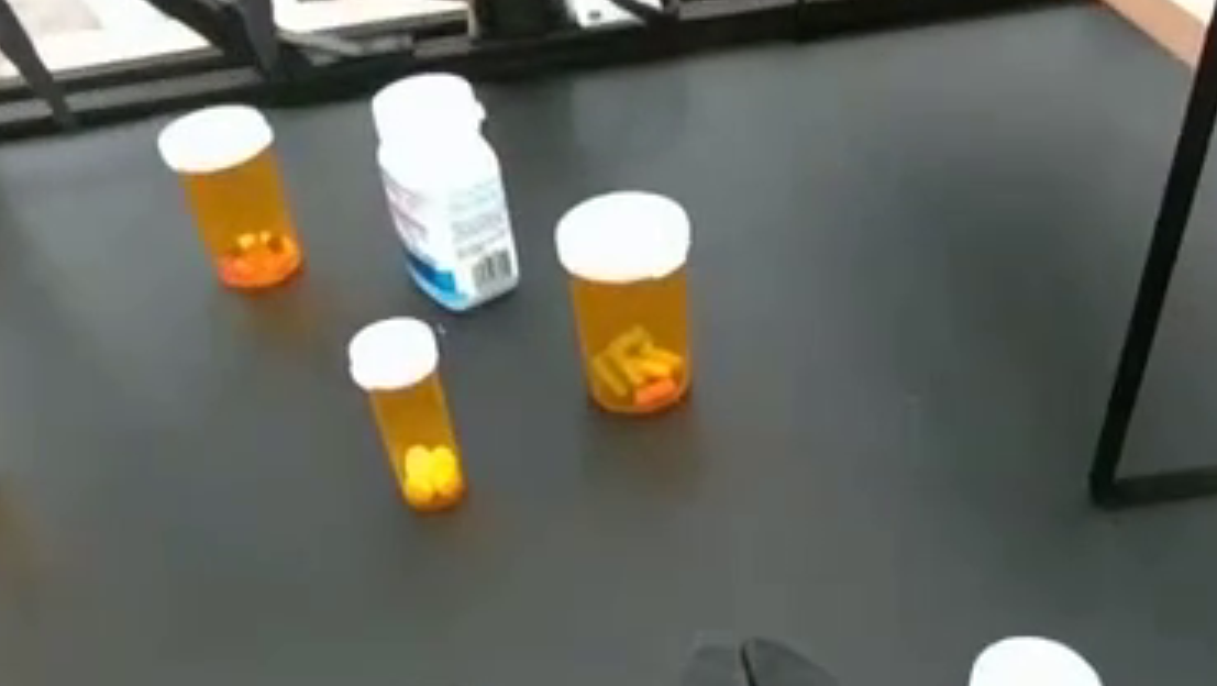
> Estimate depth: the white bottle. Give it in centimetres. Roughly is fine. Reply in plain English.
Around 42 cm.
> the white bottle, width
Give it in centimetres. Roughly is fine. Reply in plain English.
Maybe 4 cm.
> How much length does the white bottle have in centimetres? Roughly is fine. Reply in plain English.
It's 9 cm long.
